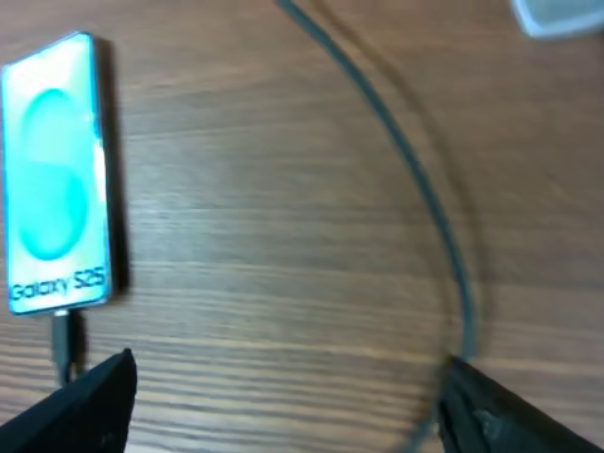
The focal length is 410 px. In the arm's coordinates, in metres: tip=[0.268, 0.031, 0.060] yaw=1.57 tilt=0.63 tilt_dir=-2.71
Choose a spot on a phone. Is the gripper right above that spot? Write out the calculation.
Phone: pixel (54, 140)
Where the gripper would land: (340, 336)
Error right in the image ≈ -0.152 m
Error up in the image ≈ 0.095 m
Image right, in the arm's axes = (cos(yaw), sin(yaw)) = (cos(1.57), sin(1.57)) = (0.001, 1.000)
Image up, in the arm's axes = (-sin(yaw), cos(yaw)) = (-1.000, 0.001)
Move = error right × image right + error up × image up = -0.152 × (0.001, 1.000) + 0.095 × (-1.000, 0.001) = (-0.095, -0.152) m
Target = tip + move = (0.268, 0.031) + (-0.095, -0.152) = (0.173, -0.121) m
Length of the move = √((-0.095)² + (-0.152)²) = 0.179 m
Lined up (within 0.02 m)? 0.179 ≥ 0.02, so no
